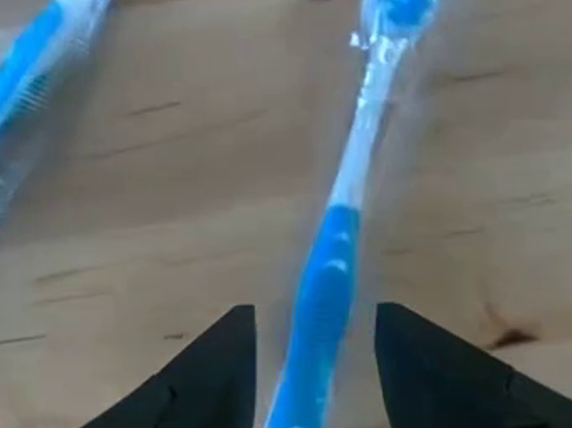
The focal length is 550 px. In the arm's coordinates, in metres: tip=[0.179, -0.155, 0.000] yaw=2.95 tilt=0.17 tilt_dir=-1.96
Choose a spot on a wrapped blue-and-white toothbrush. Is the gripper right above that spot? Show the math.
Wrapped blue-and-white toothbrush: at (346, 215)
Going straight down, the gripper lands at: (313, 292)
Offset right in the picture: about 0.007 m
Offset up in the picture: about 0.018 m
Picture right, in the arm's axes = (cos(yaw), sin(yaw)) = (cos(2.95), sin(2.95)) = (-0.982, 0.190)
Picture up, in the arm's axes = (-sin(yaw), cos(yaw)) = (-0.190, -0.982)
Move = offset right * picture right + offset up * picture up = 0.007 * (-0.982, 0.190) + 0.018 * (-0.190, -0.982) = (-0.010, -0.016) m
Target = tip + move = (0.179, -0.155) + (-0.010, -0.016) = (0.169, -0.171) m
Length of the move = sqrt((-0.010)^2 + (-0.016)^2) = 0.019 m
Lined up (within 0.02 m)? 0.019 < 0.02, so yes
